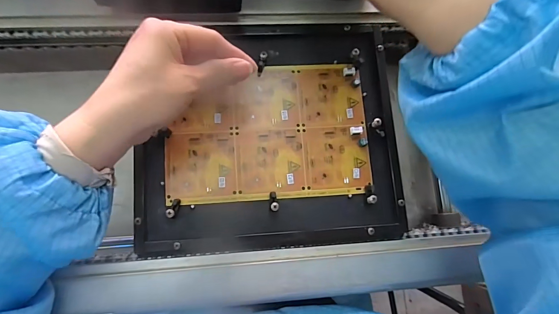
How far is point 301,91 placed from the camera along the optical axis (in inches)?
13.46

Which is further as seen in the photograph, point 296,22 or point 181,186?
point 296,22

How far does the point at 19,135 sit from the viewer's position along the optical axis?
0.196 metres

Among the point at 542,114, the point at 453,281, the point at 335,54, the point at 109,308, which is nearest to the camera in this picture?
the point at 542,114

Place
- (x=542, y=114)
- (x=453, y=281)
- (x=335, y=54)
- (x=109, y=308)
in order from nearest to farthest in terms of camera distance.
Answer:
1. (x=542, y=114)
2. (x=109, y=308)
3. (x=453, y=281)
4. (x=335, y=54)

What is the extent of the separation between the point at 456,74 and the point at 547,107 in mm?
54

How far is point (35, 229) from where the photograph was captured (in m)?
0.186

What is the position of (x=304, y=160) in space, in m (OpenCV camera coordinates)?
(0.025, 0.003, 0.331)

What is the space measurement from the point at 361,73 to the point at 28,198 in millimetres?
320

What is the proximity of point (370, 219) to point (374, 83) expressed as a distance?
149 mm

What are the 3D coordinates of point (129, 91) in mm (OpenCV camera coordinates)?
(-99, -43, 201)

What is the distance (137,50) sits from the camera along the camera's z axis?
8.22 inches

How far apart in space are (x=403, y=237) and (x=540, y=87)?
20.0 centimetres

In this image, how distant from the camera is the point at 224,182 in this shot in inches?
12.40

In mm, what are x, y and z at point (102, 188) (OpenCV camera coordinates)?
(-134, 24, 230)

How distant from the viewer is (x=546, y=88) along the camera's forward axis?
0.182m

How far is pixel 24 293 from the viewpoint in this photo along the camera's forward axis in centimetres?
22.3

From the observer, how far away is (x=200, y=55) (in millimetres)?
242

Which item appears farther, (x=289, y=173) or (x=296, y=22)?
(x=296, y=22)

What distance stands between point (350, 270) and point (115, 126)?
252mm

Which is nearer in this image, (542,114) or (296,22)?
(542,114)

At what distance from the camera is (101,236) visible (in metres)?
0.226

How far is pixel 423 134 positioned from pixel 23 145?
273 millimetres
